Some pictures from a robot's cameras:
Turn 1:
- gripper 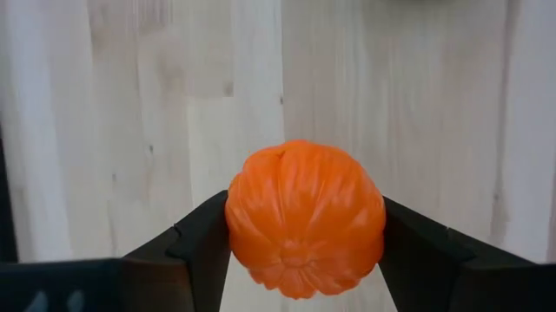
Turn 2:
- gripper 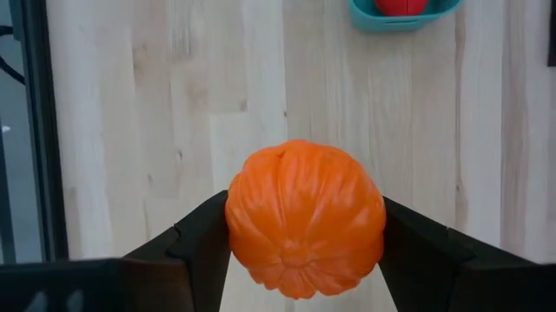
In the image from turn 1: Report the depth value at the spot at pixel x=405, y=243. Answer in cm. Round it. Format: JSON {"value_cm": 8}
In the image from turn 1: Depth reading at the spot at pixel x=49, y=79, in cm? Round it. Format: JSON {"value_cm": 28}
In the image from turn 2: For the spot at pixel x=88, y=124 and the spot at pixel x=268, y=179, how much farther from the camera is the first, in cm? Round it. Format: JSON {"value_cm": 27}
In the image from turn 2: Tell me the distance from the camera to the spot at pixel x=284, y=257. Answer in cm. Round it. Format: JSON {"value_cm": 7}
